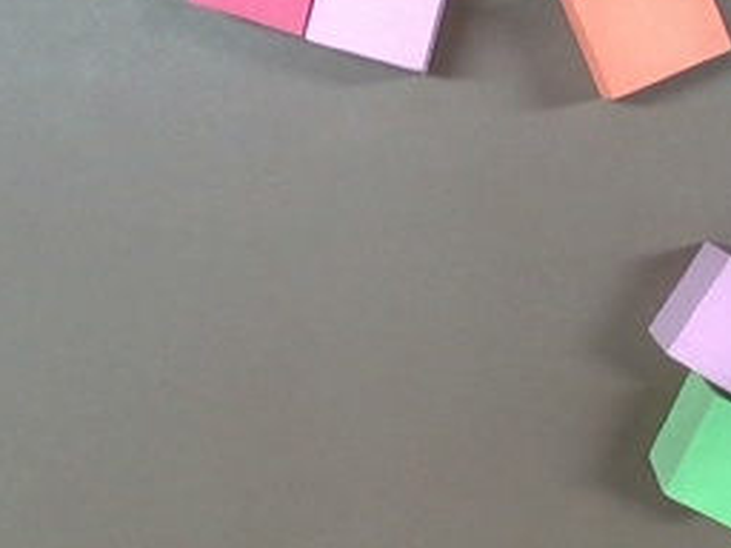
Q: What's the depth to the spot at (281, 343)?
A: 636 mm
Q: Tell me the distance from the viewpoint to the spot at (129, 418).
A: 652 mm
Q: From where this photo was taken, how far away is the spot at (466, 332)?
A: 624 mm
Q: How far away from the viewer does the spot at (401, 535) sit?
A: 648 mm
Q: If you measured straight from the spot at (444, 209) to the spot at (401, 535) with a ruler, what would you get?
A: 193 mm
